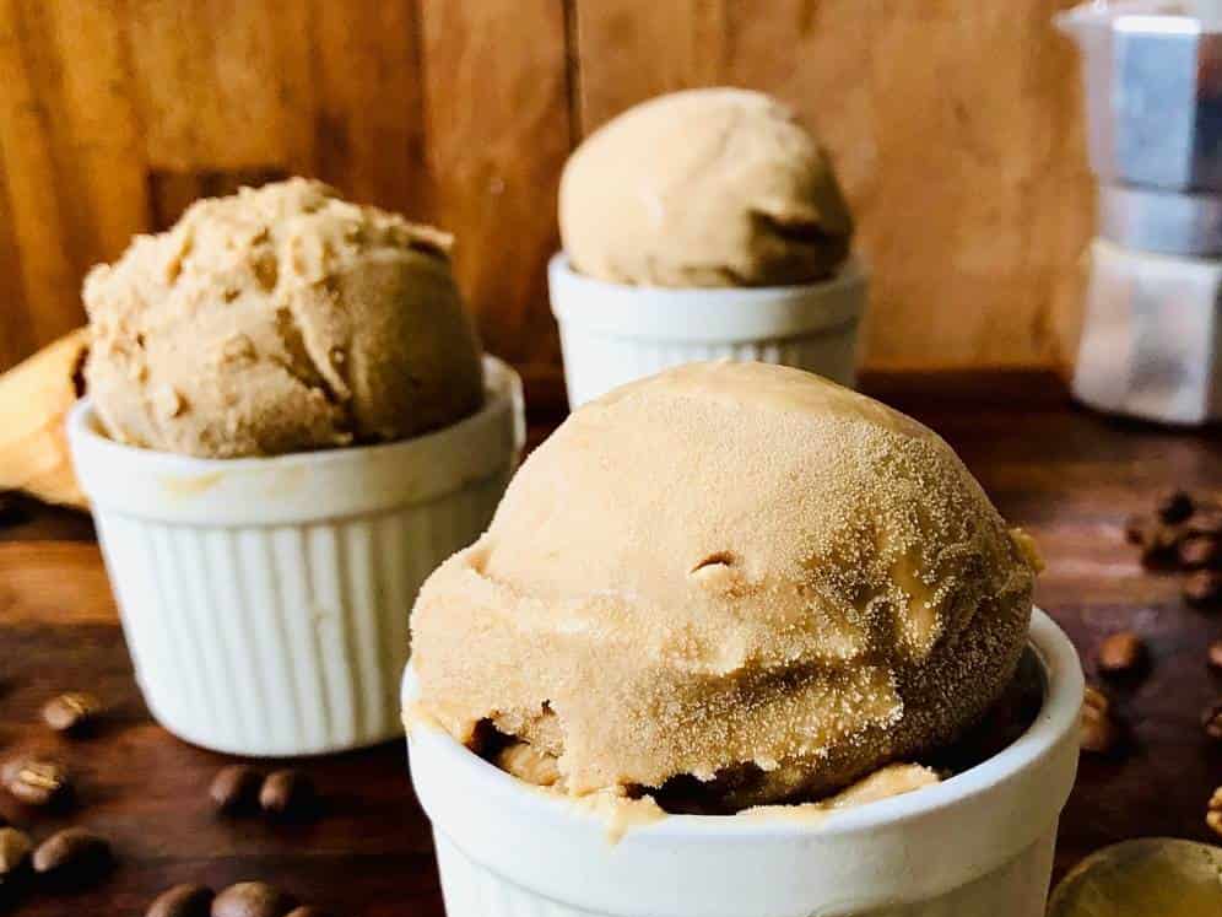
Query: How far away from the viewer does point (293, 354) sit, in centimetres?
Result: Maybe 32.8cm.
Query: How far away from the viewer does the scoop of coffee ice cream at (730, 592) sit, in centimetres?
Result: Maybe 23.1cm.
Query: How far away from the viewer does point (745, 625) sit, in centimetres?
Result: Maybe 23.0cm.
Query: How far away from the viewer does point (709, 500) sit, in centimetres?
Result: Maybe 23.4cm.
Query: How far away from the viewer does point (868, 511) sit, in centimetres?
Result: Maybe 23.6cm.
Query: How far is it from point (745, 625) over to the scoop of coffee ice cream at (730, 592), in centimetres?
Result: That's roughly 0.3cm.
